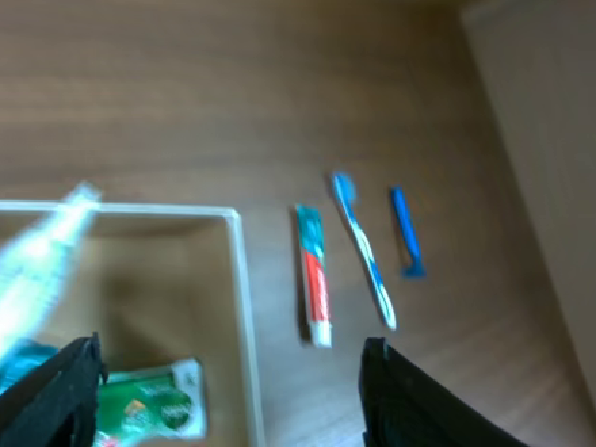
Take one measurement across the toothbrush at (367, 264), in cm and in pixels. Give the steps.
Physical span ~ 18.8 cm
Opposite edges: (338, 172), (387, 327)
Span in pixels = sqrt((387 - 338)**2 + (327 - 172)**2) = 163 px
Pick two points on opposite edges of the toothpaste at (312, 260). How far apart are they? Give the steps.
Physical span ~ 14.4 cm
Opposite edges: (308, 208), (320, 347)
Span in pixels = sqrt((320 - 308)**2 + (347 - 208)**2) = 140 px
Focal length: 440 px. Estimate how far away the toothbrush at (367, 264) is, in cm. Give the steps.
Depth = focal length * physical span / span in pixels = 440 * 18.8 / 163 = 50.7 cm
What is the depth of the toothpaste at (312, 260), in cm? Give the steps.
Depth = focal length * physical span / span in pixels = 440 * 14.4 / 140 = 45.3 cm
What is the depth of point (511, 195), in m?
0.71
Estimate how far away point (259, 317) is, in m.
0.43
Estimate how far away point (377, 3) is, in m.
0.65
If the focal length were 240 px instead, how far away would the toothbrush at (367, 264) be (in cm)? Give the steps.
Depth = focal length * physical span / span in pixels = 240 * 18.8 / 163 = 27.7 cm
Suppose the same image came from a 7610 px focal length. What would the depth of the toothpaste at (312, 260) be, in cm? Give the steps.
Depth = focal length * physical span / span in pixels = 7610 * 14.4 / 140 = 782.7 cm
